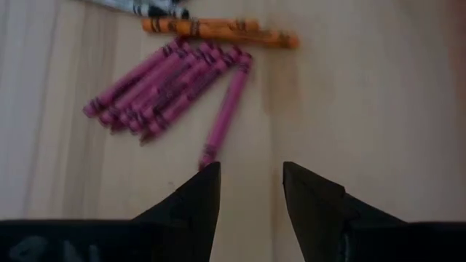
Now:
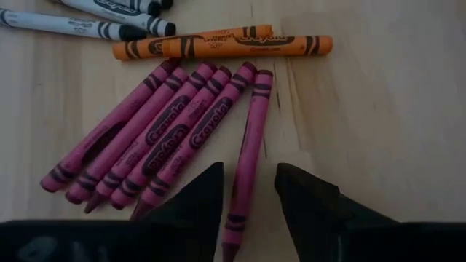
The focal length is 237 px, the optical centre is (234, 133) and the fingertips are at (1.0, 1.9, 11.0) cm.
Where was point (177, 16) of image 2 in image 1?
[191, 5]
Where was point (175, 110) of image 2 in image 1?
[180, 72]
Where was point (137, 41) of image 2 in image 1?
[160, 19]
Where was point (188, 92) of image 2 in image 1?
[191, 60]
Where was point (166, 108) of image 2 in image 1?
[174, 69]
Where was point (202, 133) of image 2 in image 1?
[196, 91]
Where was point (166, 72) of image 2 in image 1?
[177, 45]
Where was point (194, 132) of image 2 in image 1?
[191, 90]
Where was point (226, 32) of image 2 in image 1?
[223, 21]
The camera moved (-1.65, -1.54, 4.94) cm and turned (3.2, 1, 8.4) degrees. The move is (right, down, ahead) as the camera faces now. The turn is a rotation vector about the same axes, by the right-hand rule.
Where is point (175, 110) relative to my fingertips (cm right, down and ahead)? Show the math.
Match in image 1: (180, 72)
Lens distortion: small
Corrected for the turn = (180, 72) rotated by (-3.2, -1, -8.4) degrees = (169, 94)
Shift in y = 94 - 110 = -16 px
Pixels from centre = 94 - 133 = -39 px
Depth = (focal length * move down - pixels from centre * move ahead) / shift = (237 * (-1.54) - (-39) * 4.94) / (-16) = (-364.98 - (-192.66)) / (-16) = -172.32 / (-16) = 10.8 cm
Right of the camera = (x - centre x) * depth / focal length = (175 - 234) * 10.8 / 237 = -2.7 cm
Down from the camera = (y - centre y) * depth / focal length = (110 - 133) * 10.8 / 237 = -1.0 cm
From the fingertips = (right, down, depth) - fingertips = (-2.7, -1.0, 10.8) - (1.0, 1.9, 11.0) = (-3.7, -2.9, -0.2) cm
Between the fingers? no
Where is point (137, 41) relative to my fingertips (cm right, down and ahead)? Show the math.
Match in image 1: (160, 19)
Lens distortion: small
Corrected for the turn = (160, 19) rotated by (-3.2, -1, -8.4) degrees = (143, 46)
Shift in x = 143 - 137 = 6 px, too small to triangulate
Depth ~ 12.1 cm
Right of the camera = (x - centre x) * depth / focal length = (137 - 234) * 12.1 / 237 = -5.0 cm
Down from the camera = (y - centre y) * depth / focal length = (41 - 133) * 12.1 / 237 = -4.7 cm
From the fingertips = (right, down, depth) - fingertips = (-5.0, -4.7, 12.1) - (1.0, 1.9, 11.0) = (-6.0, -6.6, 1.1) cm
Between the fingers? no
